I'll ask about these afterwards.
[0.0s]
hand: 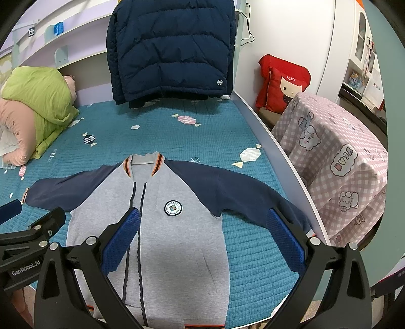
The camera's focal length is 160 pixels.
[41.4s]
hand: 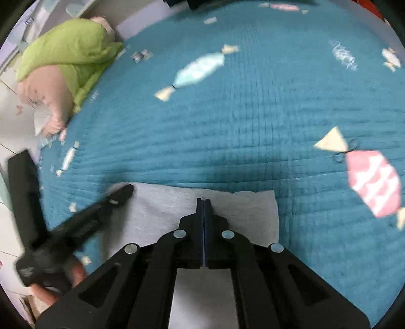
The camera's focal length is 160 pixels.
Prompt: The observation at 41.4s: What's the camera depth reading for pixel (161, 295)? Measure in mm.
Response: It's about 39 mm away.

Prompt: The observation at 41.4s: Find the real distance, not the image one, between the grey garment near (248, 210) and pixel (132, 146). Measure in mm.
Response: That's roughly 192 mm.

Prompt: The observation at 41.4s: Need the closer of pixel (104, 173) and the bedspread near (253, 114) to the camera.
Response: The closer one is the bedspread near (253, 114).

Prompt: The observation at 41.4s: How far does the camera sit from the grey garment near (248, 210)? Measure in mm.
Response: 125 mm from the camera.

